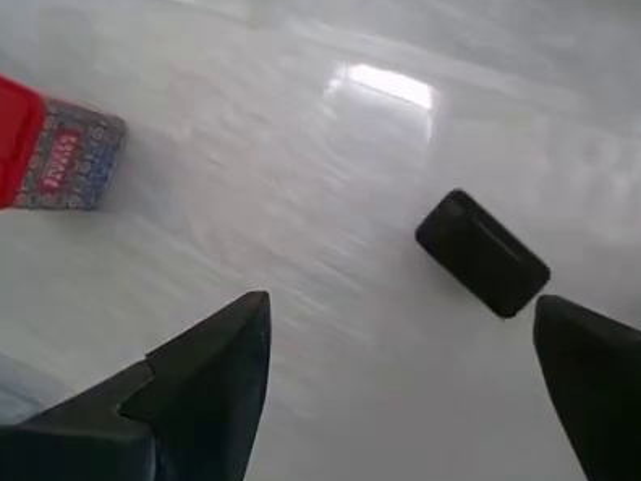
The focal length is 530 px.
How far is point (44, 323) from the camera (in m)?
0.358
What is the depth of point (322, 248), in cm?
32.7
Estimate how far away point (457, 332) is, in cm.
31.4
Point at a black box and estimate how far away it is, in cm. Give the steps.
Position in the image: (481, 253)
Edges: (458, 281), (505, 229)
Span in the image = sqrt((505 - 458)^2 + (281 - 229)^2) = 70 px
Physical span: about 3.0 cm
Distance from the camera = focal length * physical span / span in the image = 530 * 3.0 / 70 = 22.7 cm
